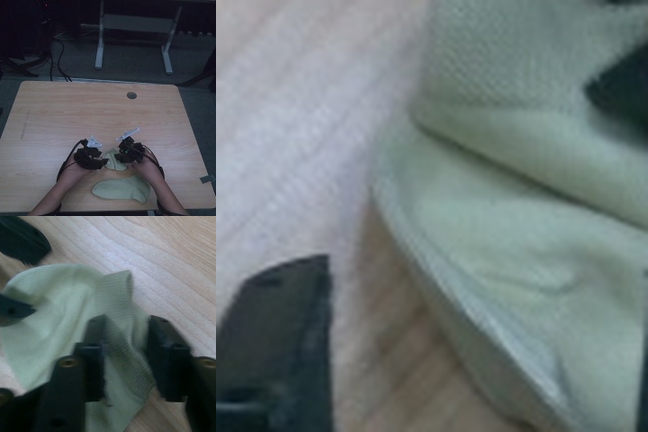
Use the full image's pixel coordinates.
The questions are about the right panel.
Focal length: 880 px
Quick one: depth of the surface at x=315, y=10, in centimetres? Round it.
Approximately 14 cm.
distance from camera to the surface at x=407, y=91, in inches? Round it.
Depth: 5 in.
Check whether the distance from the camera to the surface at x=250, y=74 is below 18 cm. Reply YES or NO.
YES.
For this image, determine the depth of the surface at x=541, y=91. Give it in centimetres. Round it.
Maybe 12 cm.
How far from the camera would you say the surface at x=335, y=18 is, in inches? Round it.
I'd say 6 in.
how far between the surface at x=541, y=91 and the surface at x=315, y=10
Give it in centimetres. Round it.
Straight line: 4 cm.
